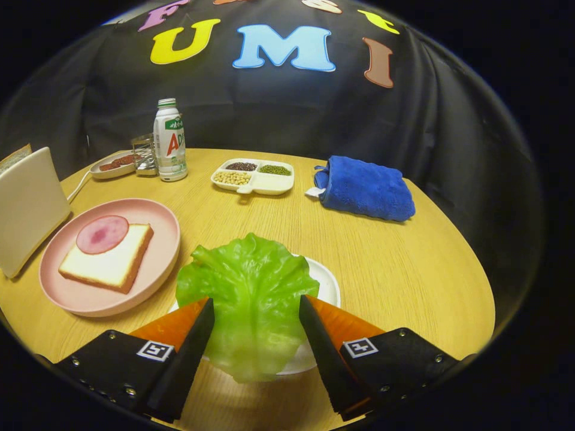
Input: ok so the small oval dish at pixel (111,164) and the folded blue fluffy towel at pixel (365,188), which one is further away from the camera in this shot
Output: The small oval dish.
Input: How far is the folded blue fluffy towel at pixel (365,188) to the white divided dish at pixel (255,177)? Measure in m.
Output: 0.220m.
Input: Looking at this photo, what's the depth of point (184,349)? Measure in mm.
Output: 62mm.
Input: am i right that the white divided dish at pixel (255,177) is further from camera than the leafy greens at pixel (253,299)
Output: Yes.
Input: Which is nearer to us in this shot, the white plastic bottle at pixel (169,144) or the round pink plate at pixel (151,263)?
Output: The round pink plate.
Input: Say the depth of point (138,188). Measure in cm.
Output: 35.8cm.
